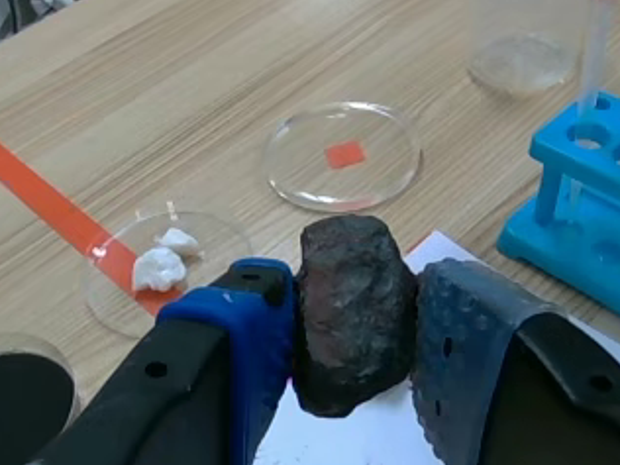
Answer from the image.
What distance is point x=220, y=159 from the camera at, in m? 0.474 m
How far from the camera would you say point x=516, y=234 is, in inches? 15.3 in
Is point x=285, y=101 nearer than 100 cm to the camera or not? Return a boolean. true
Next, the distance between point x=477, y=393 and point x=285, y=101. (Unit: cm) 40.4 cm
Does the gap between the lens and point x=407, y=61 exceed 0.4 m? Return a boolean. true
